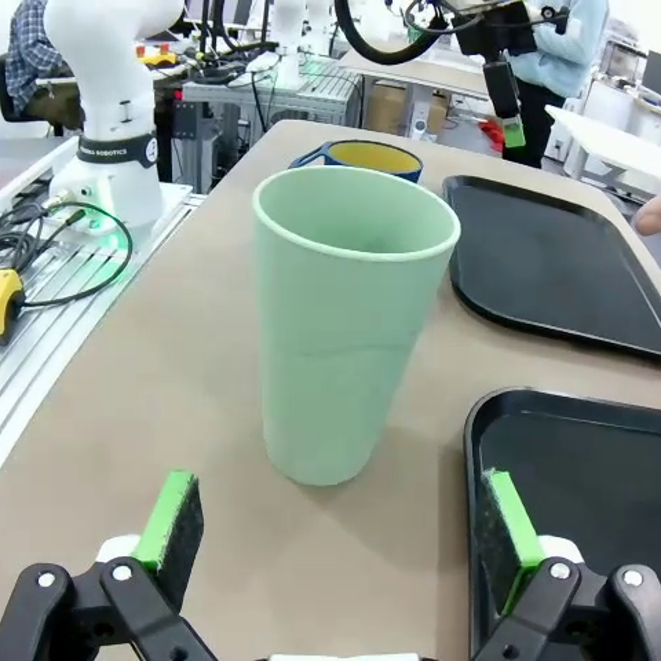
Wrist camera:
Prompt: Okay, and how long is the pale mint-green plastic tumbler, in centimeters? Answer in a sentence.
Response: Judging from the image, the pale mint-green plastic tumbler is about 15.8 cm long.

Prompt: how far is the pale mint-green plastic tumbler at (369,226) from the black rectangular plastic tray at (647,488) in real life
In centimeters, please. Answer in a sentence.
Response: The actual distance between the black rectangular plastic tray at (647,488) and the pale mint-green plastic tumbler at (369,226) is close to 26.6 cm.

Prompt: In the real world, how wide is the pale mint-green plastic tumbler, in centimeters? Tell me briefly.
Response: The pale mint-green plastic tumbler measures 7.1 cm across.

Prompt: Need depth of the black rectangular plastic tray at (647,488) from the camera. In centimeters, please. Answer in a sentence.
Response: The distance from the camera to the black rectangular plastic tray at (647,488) comes out to 29.6 cm.

